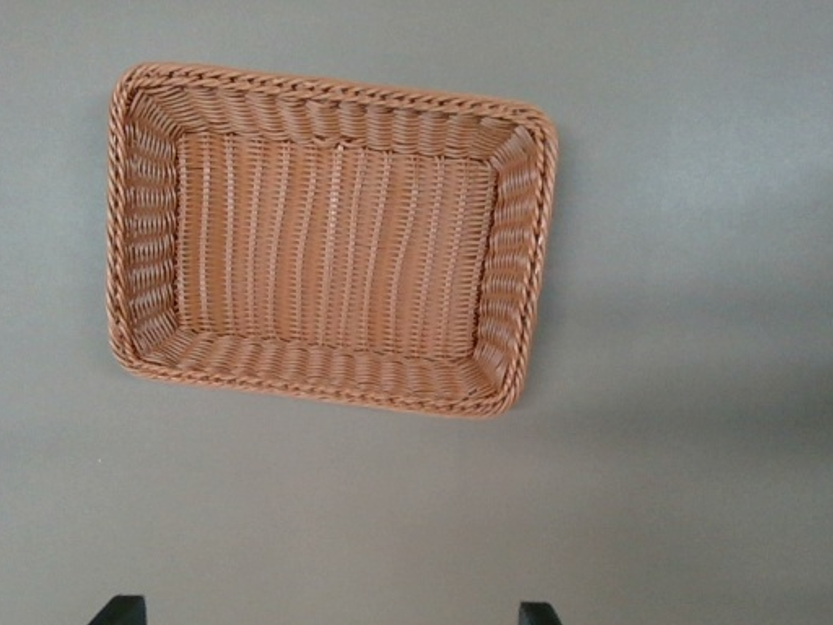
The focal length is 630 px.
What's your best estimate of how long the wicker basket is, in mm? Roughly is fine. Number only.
346

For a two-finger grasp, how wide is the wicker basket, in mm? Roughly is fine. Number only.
245

